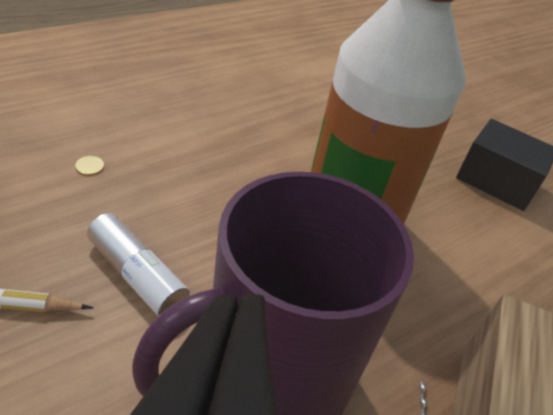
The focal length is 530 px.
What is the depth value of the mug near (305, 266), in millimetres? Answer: Somewhere near 270 mm.
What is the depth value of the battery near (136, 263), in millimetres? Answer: Somewhere near 289 mm.
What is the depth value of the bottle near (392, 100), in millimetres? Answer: Somewhere near 262 mm.
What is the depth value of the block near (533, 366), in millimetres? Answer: Somewhere near 237 mm.
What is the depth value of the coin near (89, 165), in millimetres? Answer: Somewhere near 366 mm.
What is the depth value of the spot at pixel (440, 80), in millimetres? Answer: Somewhere near 260 mm.
